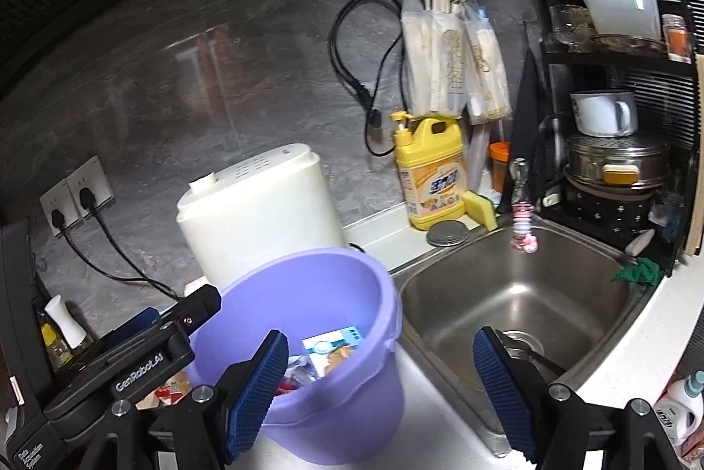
If the robot picked up the grey stone-look backsplash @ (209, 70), it would carry it to the yellow detergent bottle by moving it to the right in the frame.
from the camera's view, the grey stone-look backsplash is, relative to the purple bucket @ (341, 419), on the left.
the depth move for the purple bucket @ (341, 419) to reach the yellow detergent bottle, relative to the camera, is farther
Sliding the purple bucket @ (341, 419) over to the yellow detergent bottle would move it in the image in this vertical direction: up.
toward the purple bucket @ (341, 419), the camera-relative depth direction for the grey stone-look backsplash: closer
